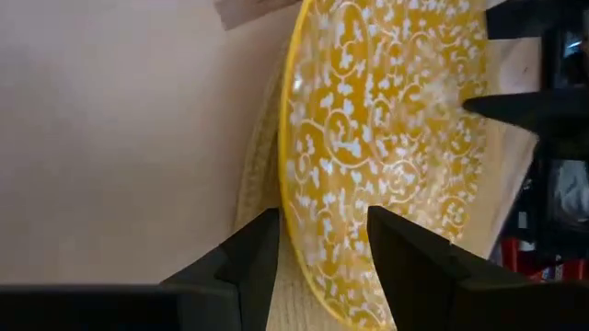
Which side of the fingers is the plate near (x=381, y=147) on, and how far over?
Estimate: 3.6 cm right.
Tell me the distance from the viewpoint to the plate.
The depth is 16.3 cm.
